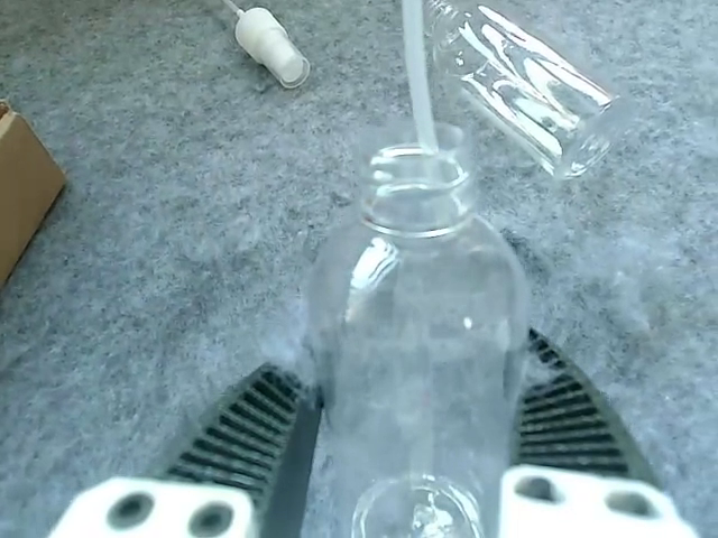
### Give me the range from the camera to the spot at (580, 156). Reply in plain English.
About 22.9 cm.

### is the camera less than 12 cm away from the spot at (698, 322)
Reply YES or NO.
NO

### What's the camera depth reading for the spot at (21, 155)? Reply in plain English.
Estimated at 19.9 cm.

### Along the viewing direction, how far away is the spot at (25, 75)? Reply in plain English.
The camera is 26.9 cm from the spot at (25, 75).

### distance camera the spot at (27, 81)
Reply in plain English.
Close to 26.7 cm.

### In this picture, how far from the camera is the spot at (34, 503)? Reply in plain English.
16.3 cm from the camera.

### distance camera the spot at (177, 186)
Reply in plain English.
22.8 cm, roughly.

